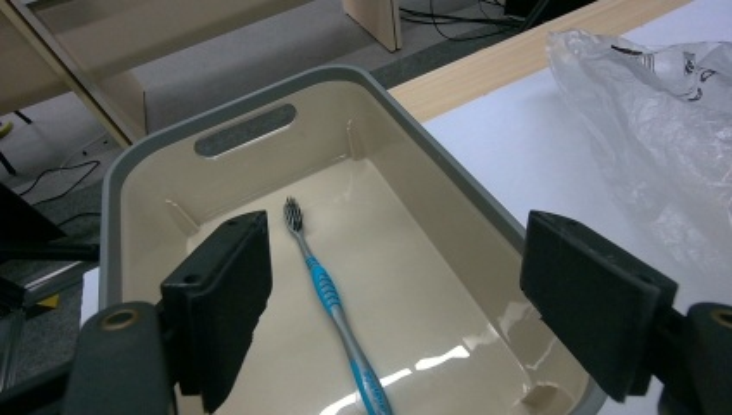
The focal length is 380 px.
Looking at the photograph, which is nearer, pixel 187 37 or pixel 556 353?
pixel 556 353

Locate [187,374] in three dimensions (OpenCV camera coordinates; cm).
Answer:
(-3.3, 3.0, 6.8)

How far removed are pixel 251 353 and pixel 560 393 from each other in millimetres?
178

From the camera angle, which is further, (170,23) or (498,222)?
(170,23)

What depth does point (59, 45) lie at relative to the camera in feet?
3.85

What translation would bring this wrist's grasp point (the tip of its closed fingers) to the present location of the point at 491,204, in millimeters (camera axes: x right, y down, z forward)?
(51, -9, 67)

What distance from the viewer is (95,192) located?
1.43m

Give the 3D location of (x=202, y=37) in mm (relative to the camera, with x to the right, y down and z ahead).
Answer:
(-597, -626, 1365)

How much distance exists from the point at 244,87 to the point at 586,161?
5.673 feet

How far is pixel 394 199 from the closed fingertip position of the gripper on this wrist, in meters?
0.19

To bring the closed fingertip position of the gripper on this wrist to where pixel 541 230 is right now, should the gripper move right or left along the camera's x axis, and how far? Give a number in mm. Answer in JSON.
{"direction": "right", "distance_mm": 32}

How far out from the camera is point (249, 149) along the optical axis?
300 mm

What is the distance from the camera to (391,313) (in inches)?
9.55

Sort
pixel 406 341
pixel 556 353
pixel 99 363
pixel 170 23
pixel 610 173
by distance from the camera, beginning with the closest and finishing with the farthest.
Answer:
pixel 99 363, pixel 556 353, pixel 406 341, pixel 610 173, pixel 170 23

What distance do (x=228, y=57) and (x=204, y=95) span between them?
1.071 feet

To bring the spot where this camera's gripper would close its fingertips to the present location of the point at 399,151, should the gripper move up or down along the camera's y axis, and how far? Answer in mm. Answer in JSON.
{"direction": "up", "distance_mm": 47}

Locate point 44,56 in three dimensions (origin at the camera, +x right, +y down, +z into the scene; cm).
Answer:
(-100.9, -47.6, 116.7)

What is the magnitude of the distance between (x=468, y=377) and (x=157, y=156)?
25.5 centimetres

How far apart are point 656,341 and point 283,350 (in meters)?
0.21

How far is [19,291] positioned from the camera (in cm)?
108.1

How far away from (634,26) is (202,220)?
529 millimetres

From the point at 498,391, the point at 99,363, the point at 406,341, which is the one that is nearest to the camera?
the point at 99,363

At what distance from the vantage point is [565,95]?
1.029ft

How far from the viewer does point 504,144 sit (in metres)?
0.32

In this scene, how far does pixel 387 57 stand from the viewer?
1715 millimetres

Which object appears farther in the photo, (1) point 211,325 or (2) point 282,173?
(2) point 282,173

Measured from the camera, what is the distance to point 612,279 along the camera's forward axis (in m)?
0.07
